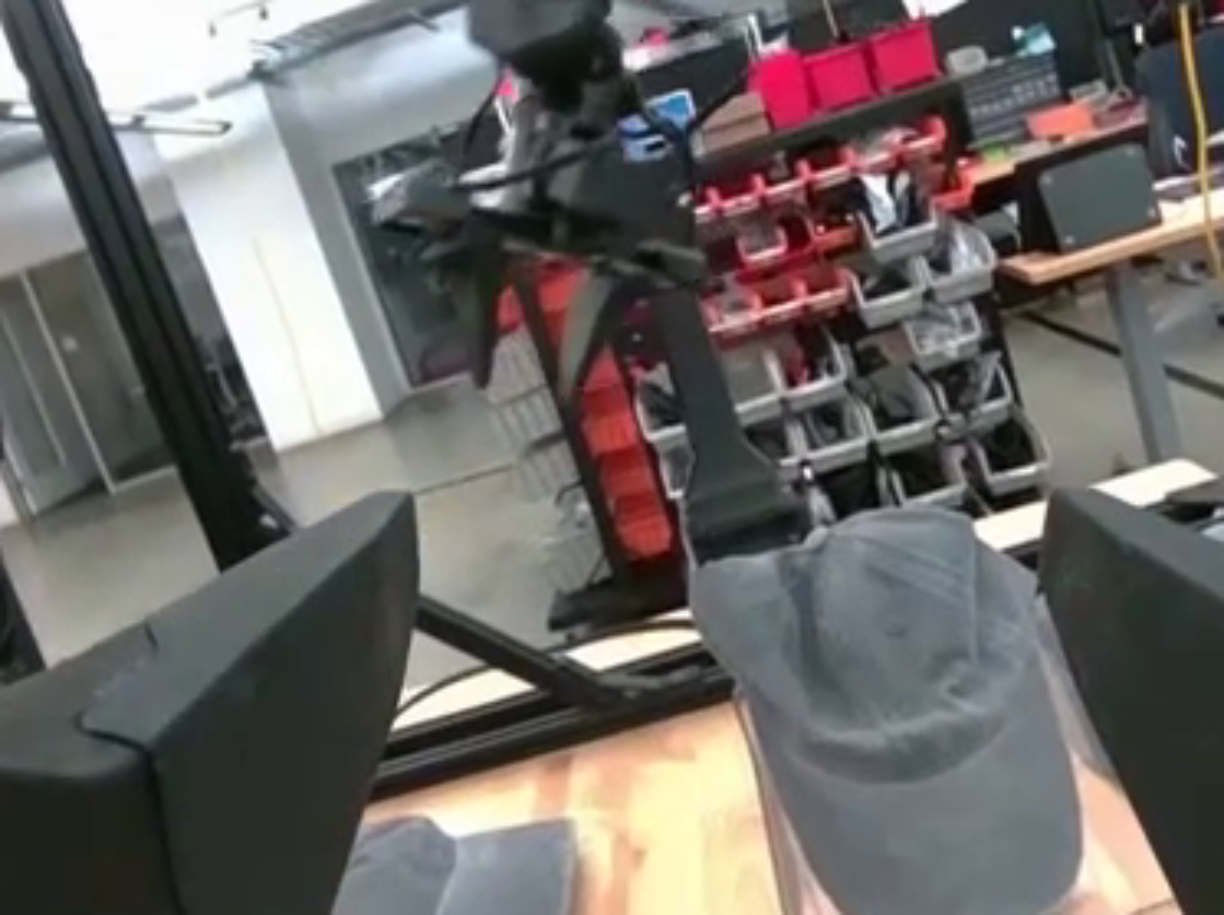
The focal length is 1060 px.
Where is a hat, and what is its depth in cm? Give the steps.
Location: (867, 624)
Opposite edges: (767, 777), (1045, 688)
Span in the image = √((1045 − 767)² + (777 − 688)²) = 292 px
Real span ≈ 13.1 cm
Distance = focal length × real span / span in the image = 1060 × 13.1 / 292 = 47.6 cm
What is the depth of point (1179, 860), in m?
0.083
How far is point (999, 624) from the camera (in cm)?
47.6
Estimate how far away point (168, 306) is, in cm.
76.1
